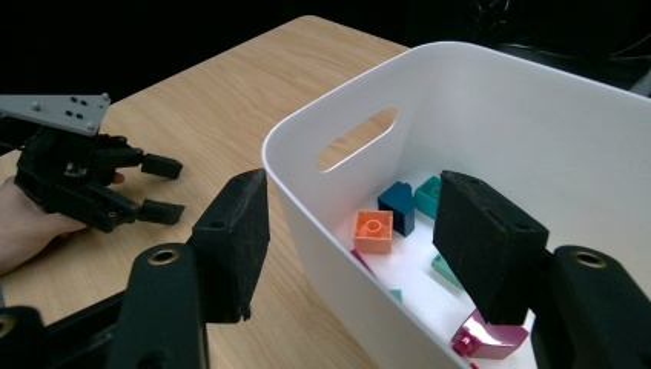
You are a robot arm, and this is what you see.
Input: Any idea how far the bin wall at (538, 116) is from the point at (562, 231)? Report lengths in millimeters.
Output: Measured in 3D, the distance from the bin wall at (538, 116) to the point at (562, 231) is 95 millimeters.
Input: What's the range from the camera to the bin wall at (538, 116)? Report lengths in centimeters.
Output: The depth of the bin wall at (538, 116) is 22.7 centimeters.
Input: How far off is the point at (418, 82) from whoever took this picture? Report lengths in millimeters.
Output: Measured from the camera, the point at (418, 82) is 262 millimeters away.
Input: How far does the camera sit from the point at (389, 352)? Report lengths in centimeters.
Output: The point at (389, 352) appears at a camera distance of 17.9 centimeters.
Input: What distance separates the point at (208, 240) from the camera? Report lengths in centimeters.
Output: The estimated depth of the point at (208, 240) from the camera is 7.2 centimeters.
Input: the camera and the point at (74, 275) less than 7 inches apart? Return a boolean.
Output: false
